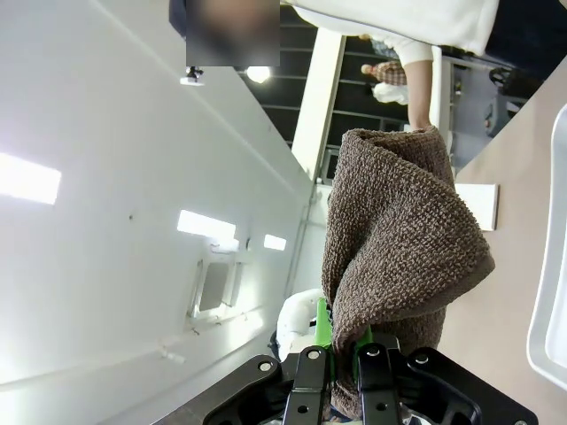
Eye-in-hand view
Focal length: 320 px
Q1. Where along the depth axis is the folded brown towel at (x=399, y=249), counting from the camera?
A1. 0.11 meters

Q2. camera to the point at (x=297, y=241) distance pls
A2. 5.99 meters

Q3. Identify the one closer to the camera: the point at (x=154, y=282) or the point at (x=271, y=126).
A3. The point at (x=154, y=282)

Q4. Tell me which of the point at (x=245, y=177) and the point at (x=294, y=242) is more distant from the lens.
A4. The point at (x=294, y=242)

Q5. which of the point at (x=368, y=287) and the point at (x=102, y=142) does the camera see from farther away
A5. The point at (x=102, y=142)

